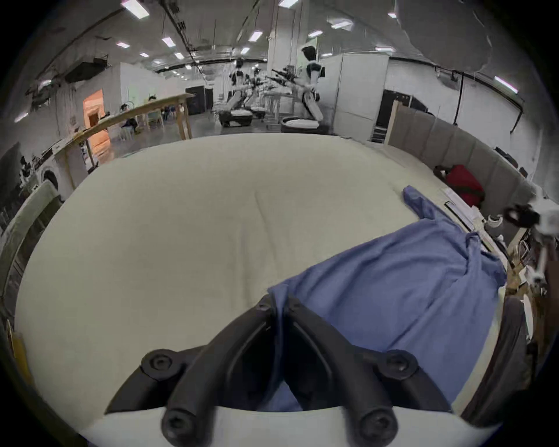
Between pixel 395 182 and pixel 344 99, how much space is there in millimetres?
3023

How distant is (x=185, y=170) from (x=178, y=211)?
201 millimetres

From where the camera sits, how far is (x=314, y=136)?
32.27 inches

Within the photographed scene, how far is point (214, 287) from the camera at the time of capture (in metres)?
0.173

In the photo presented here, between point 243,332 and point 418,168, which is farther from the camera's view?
point 418,168

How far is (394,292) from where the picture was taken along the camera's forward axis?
15.6 cm

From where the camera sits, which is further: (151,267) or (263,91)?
(263,91)

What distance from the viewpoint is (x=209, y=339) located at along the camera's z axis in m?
0.128

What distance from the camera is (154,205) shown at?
11.05 inches

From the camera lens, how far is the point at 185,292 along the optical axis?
163 millimetres

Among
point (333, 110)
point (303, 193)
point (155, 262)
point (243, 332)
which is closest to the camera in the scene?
point (243, 332)

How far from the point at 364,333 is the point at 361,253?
0.098 metres

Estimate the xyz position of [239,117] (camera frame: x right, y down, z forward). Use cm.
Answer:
(-81.8, -218.0, 287.9)

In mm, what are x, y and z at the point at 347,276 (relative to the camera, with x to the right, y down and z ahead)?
(75, 58, 168)

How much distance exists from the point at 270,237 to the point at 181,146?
2.228 feet

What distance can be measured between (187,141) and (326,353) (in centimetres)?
90.3

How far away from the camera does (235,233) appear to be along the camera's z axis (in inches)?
9.42

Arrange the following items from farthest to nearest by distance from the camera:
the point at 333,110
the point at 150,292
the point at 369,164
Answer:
the point at 333,110 → the point at 369,164 → the point at 150,292

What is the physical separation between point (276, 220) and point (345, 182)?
0.774ft

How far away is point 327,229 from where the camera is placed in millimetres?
259

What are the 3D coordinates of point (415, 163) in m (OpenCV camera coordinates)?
(0.804, -0.361, 0.724)

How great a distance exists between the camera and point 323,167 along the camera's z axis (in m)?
0.460

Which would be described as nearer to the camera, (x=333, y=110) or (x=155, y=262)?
(x=155, y=262)
